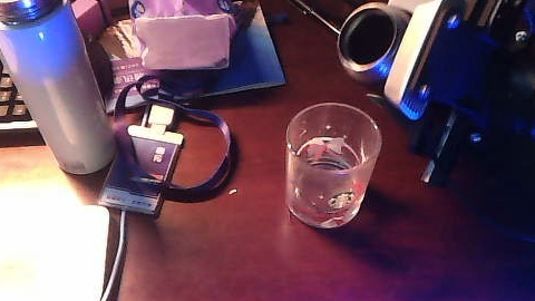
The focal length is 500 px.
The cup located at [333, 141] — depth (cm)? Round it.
46cm
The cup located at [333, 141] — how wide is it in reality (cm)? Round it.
7cm
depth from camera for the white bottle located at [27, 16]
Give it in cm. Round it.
37cm
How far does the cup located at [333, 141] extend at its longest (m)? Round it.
0.11m
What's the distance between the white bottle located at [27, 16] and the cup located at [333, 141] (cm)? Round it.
27cm
